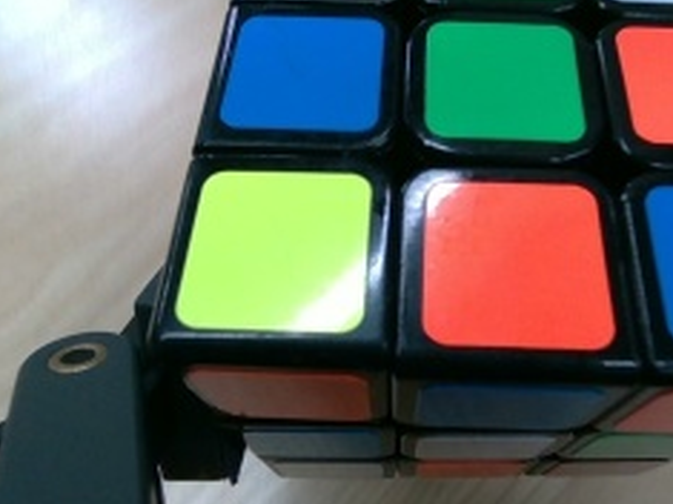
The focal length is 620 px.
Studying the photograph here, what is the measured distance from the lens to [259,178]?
6.1cm

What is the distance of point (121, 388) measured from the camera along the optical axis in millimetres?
72

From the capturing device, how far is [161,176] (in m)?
0.176

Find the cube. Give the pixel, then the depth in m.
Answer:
[499,127], 0.061 m

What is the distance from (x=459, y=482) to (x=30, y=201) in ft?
0.433

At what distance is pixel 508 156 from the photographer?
6.0cm

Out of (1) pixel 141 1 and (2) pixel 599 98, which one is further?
(1) pixel 141 1

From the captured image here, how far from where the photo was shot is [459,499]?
0.417 ft

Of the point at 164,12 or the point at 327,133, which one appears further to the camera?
the point at 164,12

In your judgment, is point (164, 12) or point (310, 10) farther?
point (164, 12)

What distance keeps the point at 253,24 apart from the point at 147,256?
104 millimetres

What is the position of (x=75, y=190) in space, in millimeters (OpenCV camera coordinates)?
(-70, -17, 175)

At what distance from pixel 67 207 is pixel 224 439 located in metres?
0.111

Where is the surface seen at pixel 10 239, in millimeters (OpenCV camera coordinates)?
(-84, -4, 168)

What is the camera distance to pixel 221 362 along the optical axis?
55mm

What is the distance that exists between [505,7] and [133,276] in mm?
120

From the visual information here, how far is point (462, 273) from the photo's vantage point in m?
0.055

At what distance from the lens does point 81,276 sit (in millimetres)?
161
